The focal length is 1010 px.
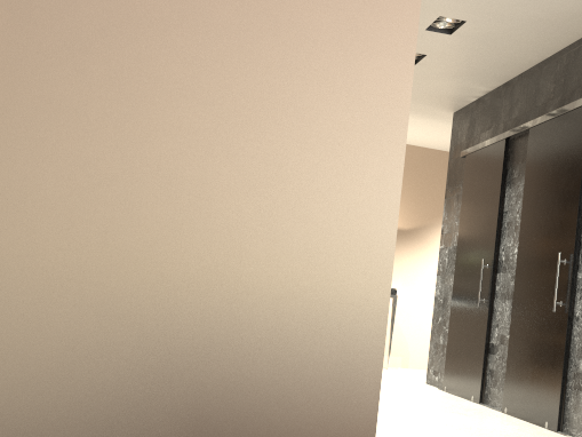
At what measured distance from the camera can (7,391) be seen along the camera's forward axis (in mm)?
3371

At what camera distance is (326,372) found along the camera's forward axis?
3491mm

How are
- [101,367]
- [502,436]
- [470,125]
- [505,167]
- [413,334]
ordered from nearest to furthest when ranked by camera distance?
[101,367] < [502,436] < [505,167] < [470,125] < [413,334]

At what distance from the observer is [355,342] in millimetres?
3510

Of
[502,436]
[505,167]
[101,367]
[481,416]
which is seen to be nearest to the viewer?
[101,367]

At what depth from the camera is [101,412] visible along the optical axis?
3.40 meters

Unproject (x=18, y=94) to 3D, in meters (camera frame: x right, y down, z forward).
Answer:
(-0.85, -0.39, 3.44)

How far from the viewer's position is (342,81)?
11.7ft

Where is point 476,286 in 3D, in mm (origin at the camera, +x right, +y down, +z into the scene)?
(1437, 528, 7741)

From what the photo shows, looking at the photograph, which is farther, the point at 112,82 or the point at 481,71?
the point at 481,71

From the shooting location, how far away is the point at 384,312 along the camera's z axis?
3530mm

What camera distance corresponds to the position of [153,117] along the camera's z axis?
3.48m

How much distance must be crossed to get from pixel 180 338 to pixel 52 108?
33.3 inches

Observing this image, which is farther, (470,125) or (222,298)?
(470,125)

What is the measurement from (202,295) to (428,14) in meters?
3.45

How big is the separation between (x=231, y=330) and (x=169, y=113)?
29.5 inches

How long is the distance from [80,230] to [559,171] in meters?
3.74

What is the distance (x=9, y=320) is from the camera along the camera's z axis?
11.1 ft

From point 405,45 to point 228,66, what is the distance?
63 centimetres

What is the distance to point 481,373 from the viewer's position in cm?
734

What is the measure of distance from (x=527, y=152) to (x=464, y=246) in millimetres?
1444

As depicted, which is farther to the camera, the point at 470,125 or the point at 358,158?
the point at 470,125

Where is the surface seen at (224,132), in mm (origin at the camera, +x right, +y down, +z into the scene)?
(-215, -290, 3506)
